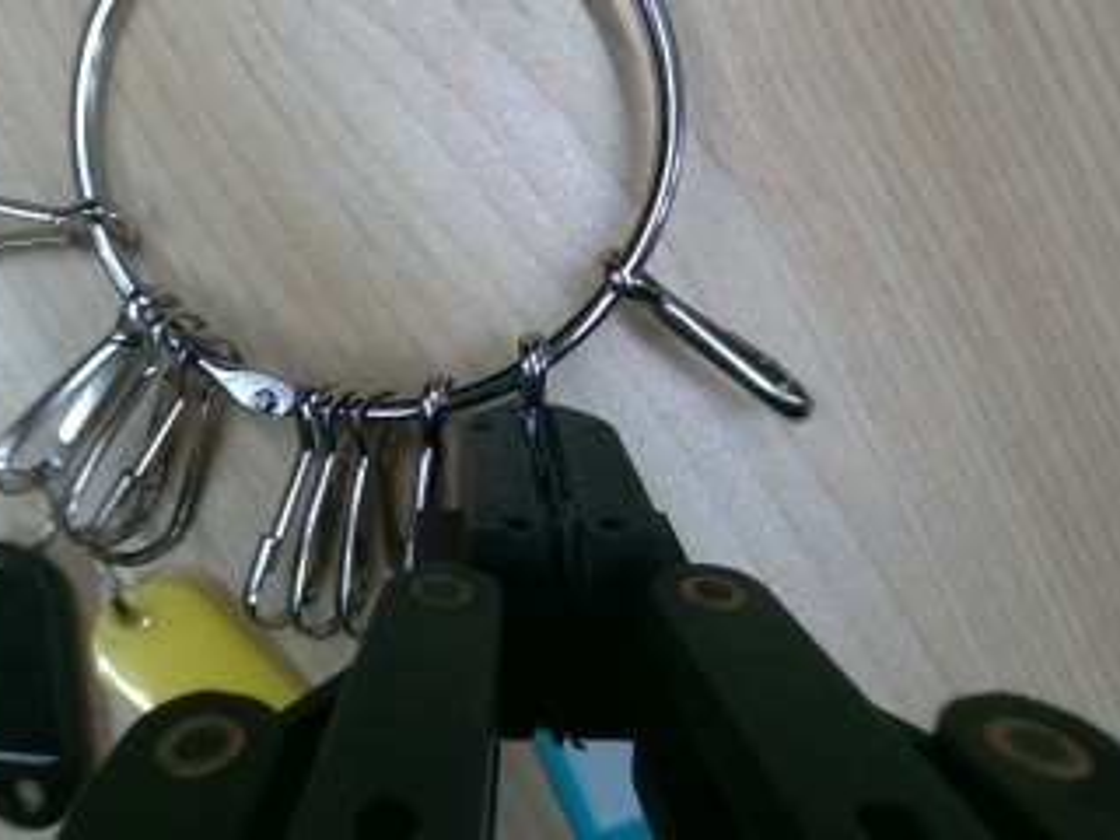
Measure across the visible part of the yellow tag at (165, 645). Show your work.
Real span: about 2.7 cm
Opposite edges: (92, 649), (266, 641)
Span in pixels = sqrt((266 - 92)^2 + (649 - 641)^2) = 174 px
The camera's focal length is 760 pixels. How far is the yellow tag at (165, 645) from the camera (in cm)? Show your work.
Distance = focal length * real span / span in pixels = 760 * 2.7 / 174 = 11.8 cm
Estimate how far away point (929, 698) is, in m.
0.123
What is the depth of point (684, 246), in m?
0.115
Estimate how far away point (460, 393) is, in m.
0.115
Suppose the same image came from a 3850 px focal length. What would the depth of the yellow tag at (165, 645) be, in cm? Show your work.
Distance = focal length * real span / span in pixels = 3850 * 2.7 / 174 = 59.7 cm
